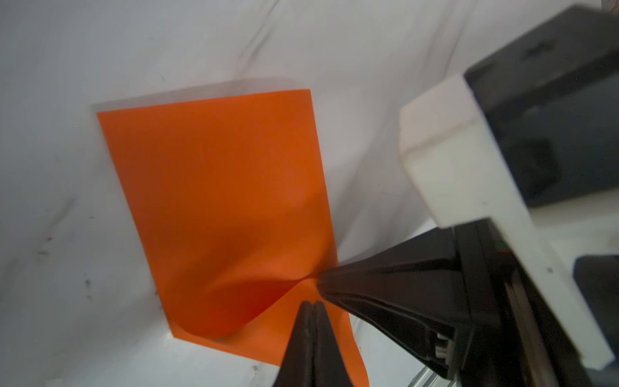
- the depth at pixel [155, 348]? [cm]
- That's 11.5 centimeters.
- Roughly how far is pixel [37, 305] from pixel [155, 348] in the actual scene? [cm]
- Roughly 4.8 centimeters in a straight line.
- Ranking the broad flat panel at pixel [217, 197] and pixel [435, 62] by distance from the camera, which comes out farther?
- Pixel [435, 62] is farther.
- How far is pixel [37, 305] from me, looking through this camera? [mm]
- The camera is 95 millimeters from pixel [37, 305].
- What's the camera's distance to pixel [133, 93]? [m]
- It's roughly 0.101 meters from the lens.
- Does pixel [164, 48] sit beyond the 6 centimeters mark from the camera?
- Yes.
